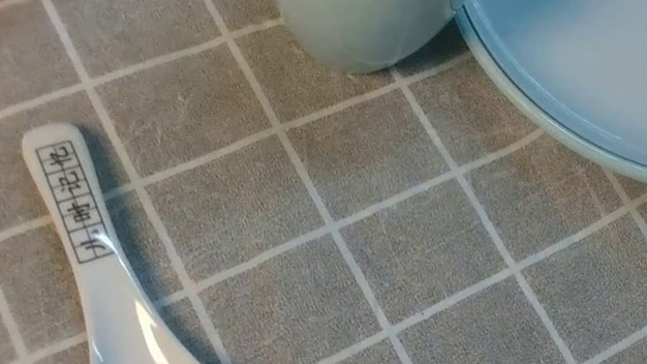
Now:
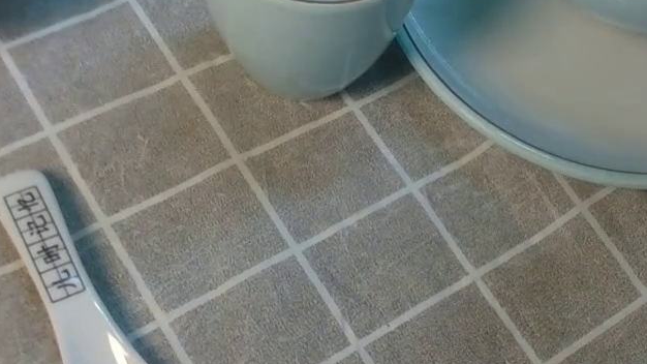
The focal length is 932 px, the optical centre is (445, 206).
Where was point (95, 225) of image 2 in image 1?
[128, 186]
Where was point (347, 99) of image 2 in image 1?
[396, 75]
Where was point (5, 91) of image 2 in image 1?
[43, 39]
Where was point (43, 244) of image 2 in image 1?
[74, 202]
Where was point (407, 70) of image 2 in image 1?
[461, 50]
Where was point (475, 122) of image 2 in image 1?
[527, 109]
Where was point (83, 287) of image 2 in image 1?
[112, 250]
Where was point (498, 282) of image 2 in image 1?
[538, 278]
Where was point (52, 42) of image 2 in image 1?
out of view
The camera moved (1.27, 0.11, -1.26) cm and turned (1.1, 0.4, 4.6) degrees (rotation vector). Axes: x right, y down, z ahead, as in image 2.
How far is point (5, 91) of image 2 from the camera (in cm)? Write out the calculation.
In image 1: (43, 39)
Lens distortion: small
With the camera's turn undone = (43, 39) rotated by (-1.1, -0.4, -4.6) degrees = (25, 90)
Disparity in x = 25 − 5 = 20 px
Pixels from centre = 25 − 445 = -420 px
Depth = (focal length × move right − pixels from centre × move ahead) / disparity = (932 × 1.27 − (-420) × (-1.26)) / 20 = (1183.64 − 529.2) / 20 = 654.44 / 20 = 32.7 cm
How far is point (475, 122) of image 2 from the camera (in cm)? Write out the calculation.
In image 1: (527, 109)
Lens distortion: small
With the camera's turn undone = (527, 109) rotated by (-1.1, -0.4, -4.6) degrees = (513, 121)
Disparity in x = 513 − 475 = 38 px
Pixels from centre = 513 − 445 = 68 px
Depth = (focal length × move right − pixels from centre × move ahead) / disparity = (932 × 1.27 − 68 × (-1.26)) / 38 = (1183.64 − (-85.68)) / 38 = 1269.32 / 38 = 33.4 cm
